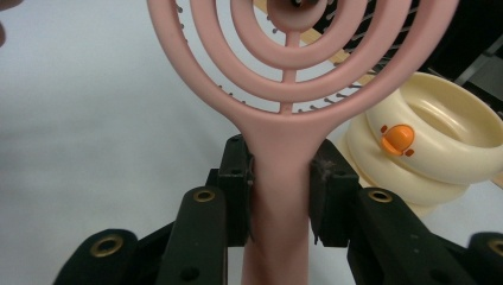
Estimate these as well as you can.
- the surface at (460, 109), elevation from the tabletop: 3.4 inches
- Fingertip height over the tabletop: 4.2 inches
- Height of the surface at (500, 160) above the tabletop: 3.6 inches
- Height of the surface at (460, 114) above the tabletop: 3.3 inches
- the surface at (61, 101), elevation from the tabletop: 0.0 inches
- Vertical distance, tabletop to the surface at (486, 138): 3.4 inches
